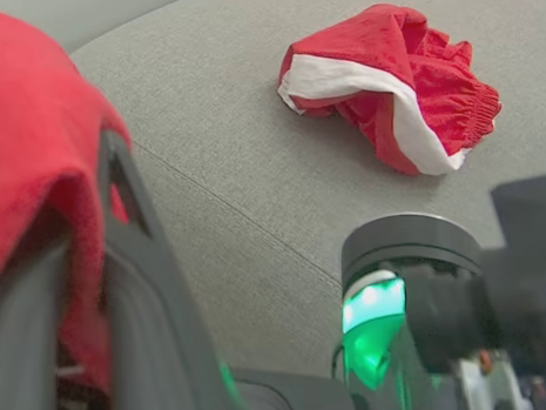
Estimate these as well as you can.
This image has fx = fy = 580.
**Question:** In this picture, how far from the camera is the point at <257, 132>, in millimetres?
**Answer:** 519 millimetres.

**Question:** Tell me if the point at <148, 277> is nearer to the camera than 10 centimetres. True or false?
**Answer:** True.

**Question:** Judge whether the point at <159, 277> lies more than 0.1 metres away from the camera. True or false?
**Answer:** False.

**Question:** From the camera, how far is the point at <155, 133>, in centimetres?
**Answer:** 50.5 centimetres.

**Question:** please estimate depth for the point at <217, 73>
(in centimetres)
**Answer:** 56.4 centimetres.

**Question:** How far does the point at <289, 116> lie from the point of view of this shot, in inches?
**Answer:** 21.3 inches.

